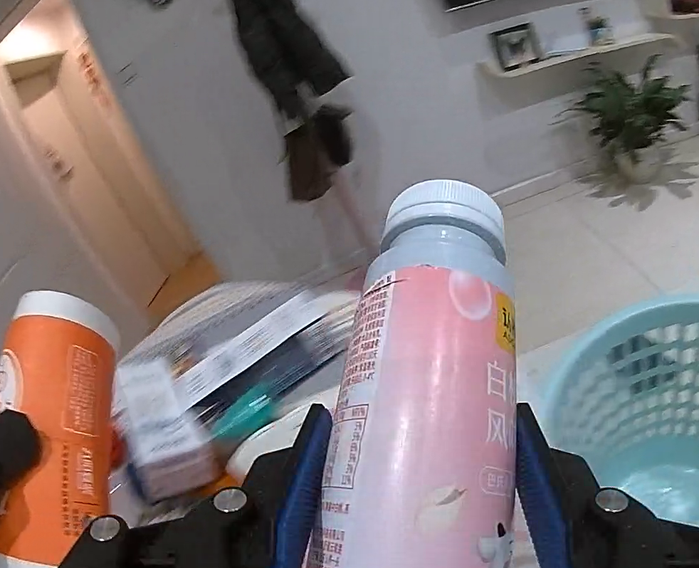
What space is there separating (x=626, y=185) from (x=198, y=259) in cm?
296.7

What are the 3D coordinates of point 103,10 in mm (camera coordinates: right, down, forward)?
(-1102, -1157, 1376)

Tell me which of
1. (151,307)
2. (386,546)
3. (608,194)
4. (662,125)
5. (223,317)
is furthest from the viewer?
(151,307)

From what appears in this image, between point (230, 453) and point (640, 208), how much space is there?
1.731m

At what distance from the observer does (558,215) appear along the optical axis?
1650 millimetres

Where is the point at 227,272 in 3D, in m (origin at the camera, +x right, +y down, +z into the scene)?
(-0.587, -0.057, 2.046)

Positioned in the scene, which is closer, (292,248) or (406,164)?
(406,164)

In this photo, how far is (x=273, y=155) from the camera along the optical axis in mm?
1760

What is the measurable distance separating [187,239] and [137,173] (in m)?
0.706

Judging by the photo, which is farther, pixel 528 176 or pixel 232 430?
pixel 528 176

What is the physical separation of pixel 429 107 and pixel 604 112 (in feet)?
2.350

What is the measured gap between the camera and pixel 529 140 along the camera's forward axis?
5.710 feet

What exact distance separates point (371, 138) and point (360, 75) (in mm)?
270

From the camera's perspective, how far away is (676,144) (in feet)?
5.469

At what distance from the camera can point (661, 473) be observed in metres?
0.381

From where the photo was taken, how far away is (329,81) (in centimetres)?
127.2

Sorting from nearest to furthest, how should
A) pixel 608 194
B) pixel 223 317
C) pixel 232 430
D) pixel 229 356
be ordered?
pixel 232 430, pixel 229 356, pixel 223 317, pixel 608 194

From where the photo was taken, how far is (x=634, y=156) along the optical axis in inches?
58.20

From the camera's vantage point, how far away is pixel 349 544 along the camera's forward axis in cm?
7.9

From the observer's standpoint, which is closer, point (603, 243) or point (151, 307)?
point (603, 243)

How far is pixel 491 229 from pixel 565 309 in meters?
1.282

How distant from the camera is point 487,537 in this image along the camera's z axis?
7.7 centimetres

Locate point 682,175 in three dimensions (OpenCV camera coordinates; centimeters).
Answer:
(142.0, -51.0, 145.9)
